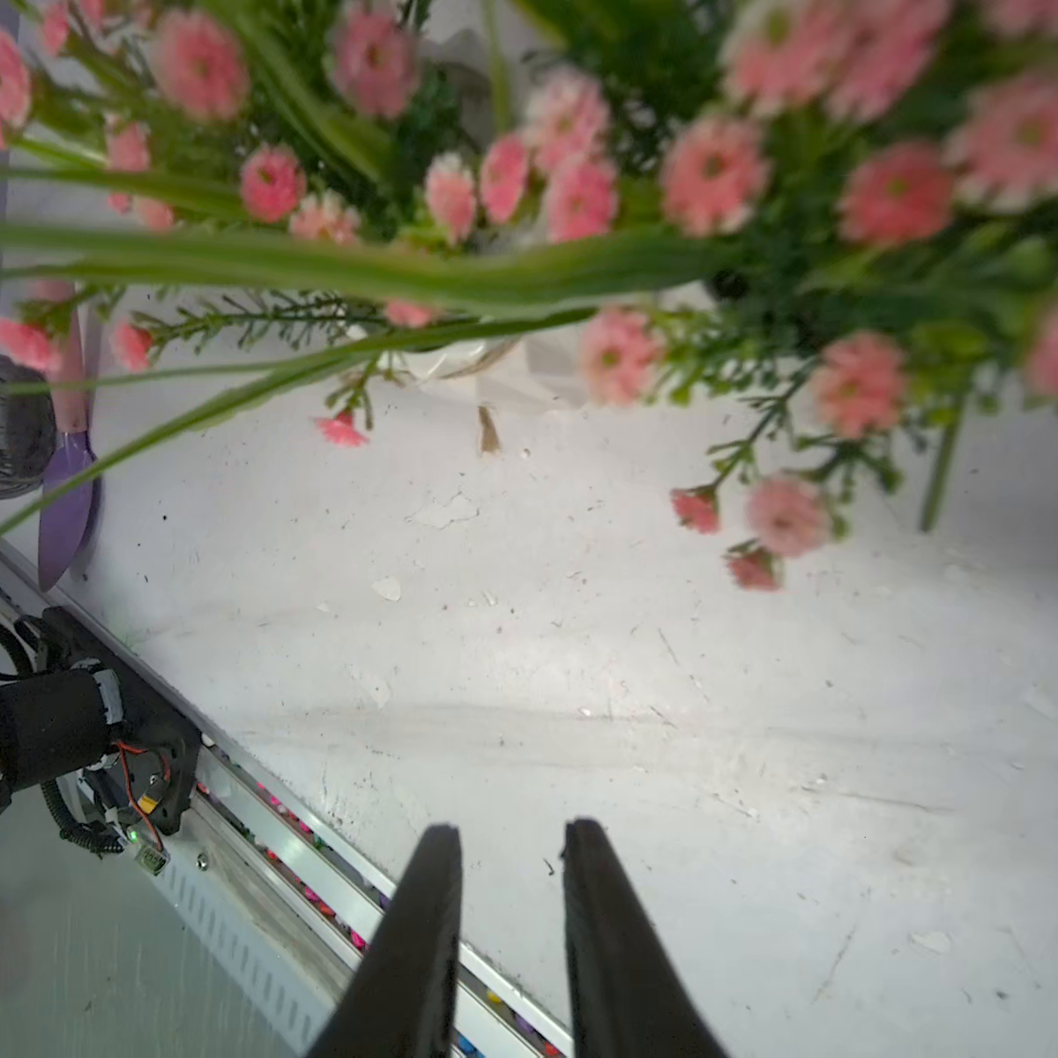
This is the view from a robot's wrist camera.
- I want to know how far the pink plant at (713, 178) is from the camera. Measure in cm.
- 6.0 cm
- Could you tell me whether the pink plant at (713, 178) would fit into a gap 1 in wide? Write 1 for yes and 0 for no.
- 1
